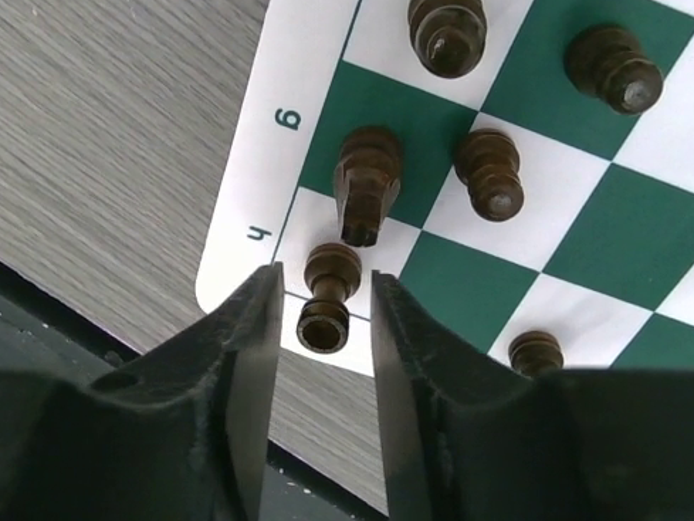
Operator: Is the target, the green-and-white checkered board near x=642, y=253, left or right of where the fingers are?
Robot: right
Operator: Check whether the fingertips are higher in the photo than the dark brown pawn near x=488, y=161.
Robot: no
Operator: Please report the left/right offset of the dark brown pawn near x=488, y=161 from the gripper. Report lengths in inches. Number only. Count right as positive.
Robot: 1.5
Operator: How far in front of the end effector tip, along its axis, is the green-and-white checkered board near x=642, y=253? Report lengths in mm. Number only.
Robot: 9
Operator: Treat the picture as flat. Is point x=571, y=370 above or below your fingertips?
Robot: below
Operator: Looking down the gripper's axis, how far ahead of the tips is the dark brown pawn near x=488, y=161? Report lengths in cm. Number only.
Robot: 1.1
